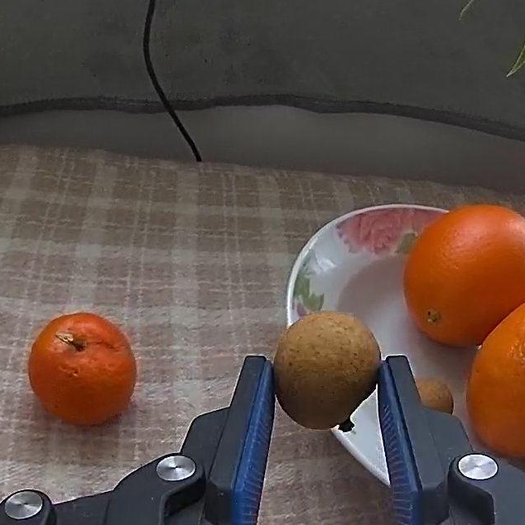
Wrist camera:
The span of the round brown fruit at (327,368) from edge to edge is 2.4 cm.
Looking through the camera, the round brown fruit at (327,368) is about 11.3 cm away.
